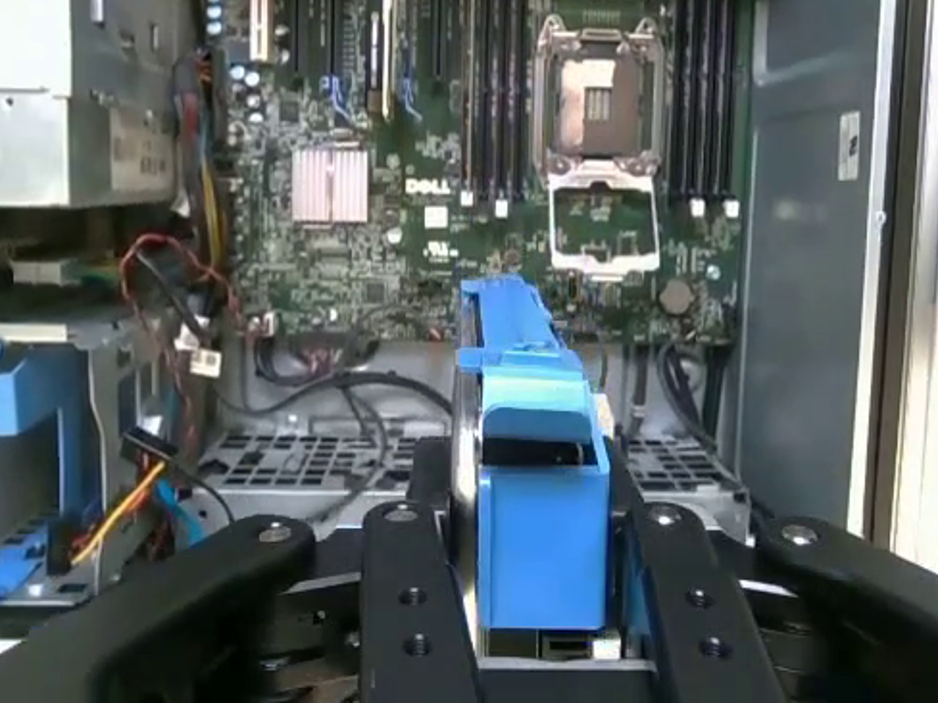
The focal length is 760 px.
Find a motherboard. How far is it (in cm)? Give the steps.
Position in the image: (479, 54)
Edge pixels: (223, 90), (746, 90)
Size in pixels = 746 - 223 = 523 px
Physical size: about 30.8 cm
Distance = focal length * physical size / size in pixels = 760 * 30.8 / 523 = 44.8 cm
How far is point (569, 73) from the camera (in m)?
0.445
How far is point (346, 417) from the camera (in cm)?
47.6
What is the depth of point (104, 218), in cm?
44.2
